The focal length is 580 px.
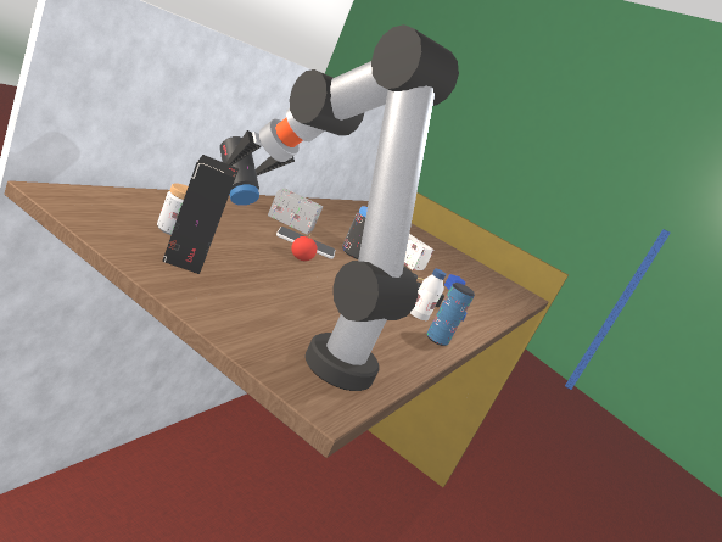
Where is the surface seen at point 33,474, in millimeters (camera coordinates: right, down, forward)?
(-878, 545, 1562)

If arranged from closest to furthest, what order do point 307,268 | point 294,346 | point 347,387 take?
1. point 347,387
2. point 294,346
3. point 307,268

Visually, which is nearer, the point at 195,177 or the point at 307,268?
the point at 195,177

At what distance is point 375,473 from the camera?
222.6 centimetres

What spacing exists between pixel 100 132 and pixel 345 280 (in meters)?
0.661

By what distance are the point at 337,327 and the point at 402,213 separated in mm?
208

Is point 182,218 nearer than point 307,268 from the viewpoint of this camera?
Yes

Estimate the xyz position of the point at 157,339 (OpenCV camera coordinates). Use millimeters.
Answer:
(-593, 199, 1692)

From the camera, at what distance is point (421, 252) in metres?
1.671

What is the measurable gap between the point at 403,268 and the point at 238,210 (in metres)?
0.716

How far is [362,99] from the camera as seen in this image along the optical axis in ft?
3.070

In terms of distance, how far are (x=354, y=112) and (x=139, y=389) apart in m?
1.187

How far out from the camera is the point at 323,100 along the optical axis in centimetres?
97.1

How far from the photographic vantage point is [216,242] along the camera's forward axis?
1.239m

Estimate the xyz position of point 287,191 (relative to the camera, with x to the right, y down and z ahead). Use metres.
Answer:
(-0.200, -0.217, 1.584)

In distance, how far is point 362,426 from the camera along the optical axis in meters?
0.852

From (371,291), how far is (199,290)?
1.099 ft

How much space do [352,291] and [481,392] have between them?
4.856 ft

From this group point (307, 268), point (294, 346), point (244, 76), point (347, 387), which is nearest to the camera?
point (347, 387)

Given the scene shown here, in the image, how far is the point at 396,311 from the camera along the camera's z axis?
0.899 meters

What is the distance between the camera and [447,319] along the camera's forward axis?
1223mm

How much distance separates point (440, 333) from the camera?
1.234 m

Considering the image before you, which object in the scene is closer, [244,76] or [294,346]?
[294,346]
